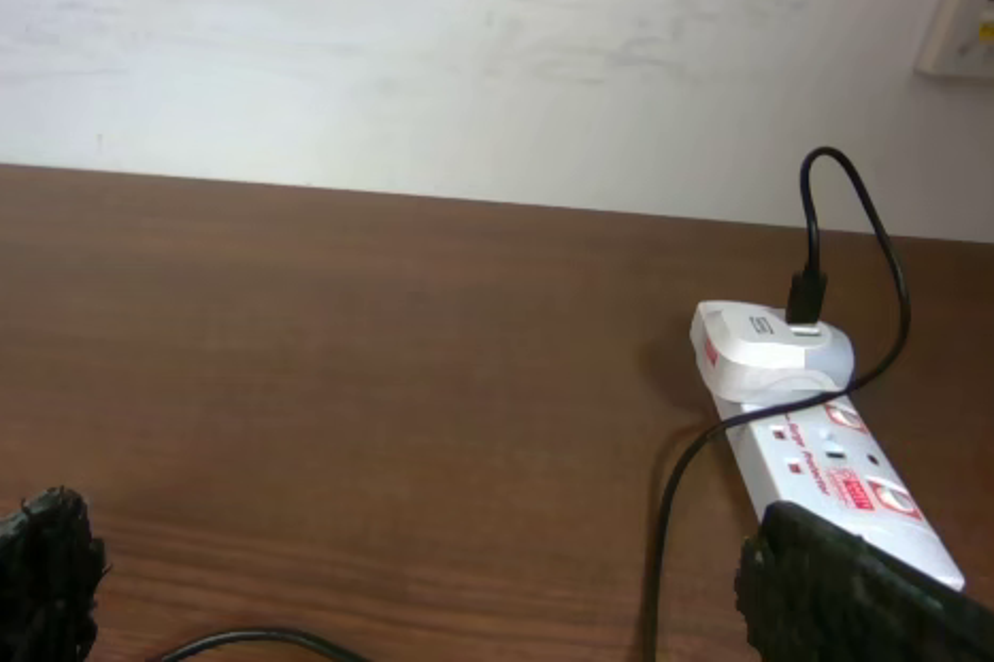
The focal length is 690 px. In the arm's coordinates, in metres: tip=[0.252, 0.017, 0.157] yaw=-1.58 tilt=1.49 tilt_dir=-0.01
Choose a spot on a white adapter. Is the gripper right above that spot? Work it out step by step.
White adapter: pixel (809, 456)
Spot straight below the gripper: below the image
Offset right in the image ~ 0.180 m
Offset up in the image ~ 0.173 m
Image right, in the arm's axes = (cos(yaw), sin(yaw)) = (cos(-1.58), sin(-1.58)) = (-0.009, -1.000)
Image up, in the arm's axes = (-sin(yaw), cos(yaw)) = (1.000, -0.009)
Move = offset right * image right + offset up * image up = 0.180 * (-0.009, -1.000) + 0.173 * (1.000, -0.009) = (0.171, -0.182) m
New position = tip + move = (0.252, 0.017) + (0.171, -0.182) = (0.423, -0.165) m
Length of the move = sqrt(0.171**2 + (-0.182)**2) = 0.250 m
Lined up (within 0.02 m)? 0.250 >= 0.02, so no
